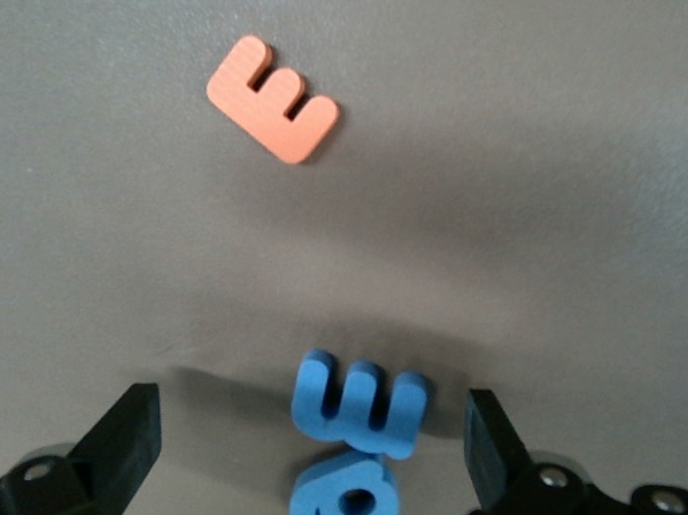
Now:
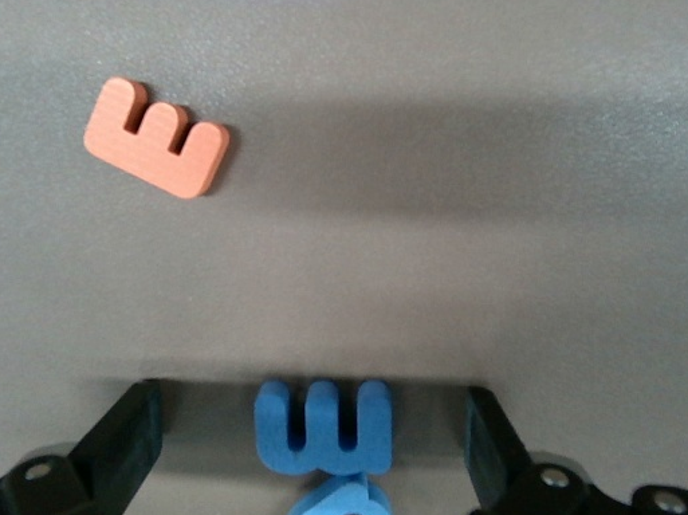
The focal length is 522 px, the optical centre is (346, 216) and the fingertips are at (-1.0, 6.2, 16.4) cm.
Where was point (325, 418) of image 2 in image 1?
[361, 396]
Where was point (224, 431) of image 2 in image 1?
[263, 384]
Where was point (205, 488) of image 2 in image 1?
[232, 431]
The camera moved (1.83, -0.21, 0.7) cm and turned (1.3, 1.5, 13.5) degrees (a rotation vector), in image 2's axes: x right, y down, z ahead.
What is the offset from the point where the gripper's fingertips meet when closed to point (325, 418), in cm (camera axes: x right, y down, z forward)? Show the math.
In image 1: (361, 396)
Lens distortion: small
With the camera's turn undone = (361, 396) rotated by (-1.3, -1.5, -13.5) degrees = (391, 402)
Disparity in x = 391 - 325 = 66 px
Pixels from centre = 391 - 346 = 45 px
Depth = (focal length * move right - pixels from centre * move ahead) / disparity = (522 * 1.83 - 45 * 0.7) / 66 = (955.26 - 31.5) / 66 = 923.76 / 66 = 14.0 cm
Right of the camera = (x - centre x) * depth / focal length = (325 - 346) * 14.0 / 522 = -0.6 cm
Down from the camera = (y - centre y) * depth / focal length = (418 - 216) * 14.0 / 522 = 5.4 cm
Offset = (right, down, depth) - fingertips = (-0.6, 5.4, 14.0) - (-1.0, 6.2, 16.4) = (0.4, -0.8, -2.4) cm
Between the fingers? yes
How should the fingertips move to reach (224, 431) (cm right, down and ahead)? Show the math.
In image 1: (263, 384)
Lens distortion: small
With the camera's turn undone = (263, 384) rotated by (-1.3, -1.5, -13.5) degrees = (292, 414)
Disparity in x = 292 - 224 = 68 px
Pixels from centre = 292 - 346 = -54 px
Depth = (focal length * move right - pixels from centre * move ahead) / disparity = (522 * 1.83 - (-54) * 0.7) / 68 = (955.26 - (-37.8)) / 68 = 993.06 / 68 = 14.6 cm
Right of the camera = (x - centre x) * depth / focal length = (224 - 346) * 14.6 / 522 = -3.4 cm
Down from the camera = (y - centre y) * depth / focal length = (431 - 216) * 14.6 / 522 = 6.0 cm
Offset = (right, down, depth) - fingertips = (-3.4, 6.0, 14.6) - (-1.0, 6.2, 16.4) = (-2.4, -0.2, -1.8) cm
Between the fingers? maybe
